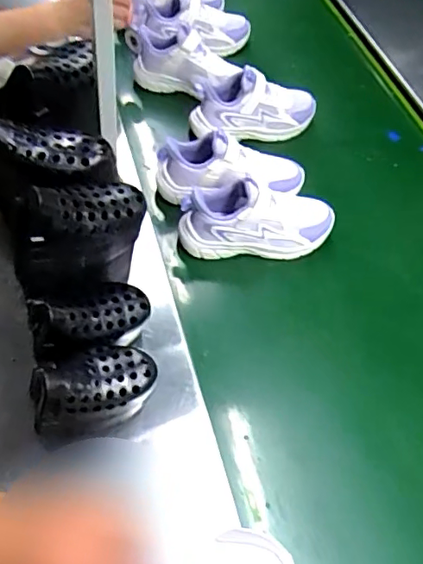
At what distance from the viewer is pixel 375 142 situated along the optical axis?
961mm

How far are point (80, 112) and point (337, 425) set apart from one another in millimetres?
491

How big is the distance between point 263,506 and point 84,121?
492mm

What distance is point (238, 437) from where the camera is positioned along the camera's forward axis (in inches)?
25.89

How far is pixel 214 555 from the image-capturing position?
0.54 meters

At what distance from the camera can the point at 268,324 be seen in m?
0.75

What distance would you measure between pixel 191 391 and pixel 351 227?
362mm

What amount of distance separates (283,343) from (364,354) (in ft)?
0.34

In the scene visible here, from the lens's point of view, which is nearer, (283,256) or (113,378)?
(113,378)

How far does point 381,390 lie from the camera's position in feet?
2.25

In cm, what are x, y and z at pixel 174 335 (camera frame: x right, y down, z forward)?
(-4.7, 6.8, 71.4)

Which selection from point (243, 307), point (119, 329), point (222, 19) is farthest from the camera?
point (222, 19)

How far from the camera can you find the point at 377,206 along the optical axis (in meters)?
0.87

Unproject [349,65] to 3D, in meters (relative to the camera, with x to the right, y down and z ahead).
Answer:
(0.282, -0.444, 1.083)

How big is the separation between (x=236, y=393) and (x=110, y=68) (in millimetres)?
417

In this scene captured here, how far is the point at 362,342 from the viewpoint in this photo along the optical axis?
720 mm

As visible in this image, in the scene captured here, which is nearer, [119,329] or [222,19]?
[119,329]

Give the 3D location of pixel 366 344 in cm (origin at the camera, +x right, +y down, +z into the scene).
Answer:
(20.1, 8.0, 71.7)

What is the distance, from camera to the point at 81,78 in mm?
679

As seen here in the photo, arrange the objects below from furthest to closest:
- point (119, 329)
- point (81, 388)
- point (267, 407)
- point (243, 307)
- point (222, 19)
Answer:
point (222, 19)
point (243, 307)
point (267, 407)
point (119, 329)
point (81, 388)

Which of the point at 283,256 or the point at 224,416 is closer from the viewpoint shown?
the point at 224,416

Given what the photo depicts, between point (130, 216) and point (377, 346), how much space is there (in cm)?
35.9

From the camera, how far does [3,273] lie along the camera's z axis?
732 millimetres
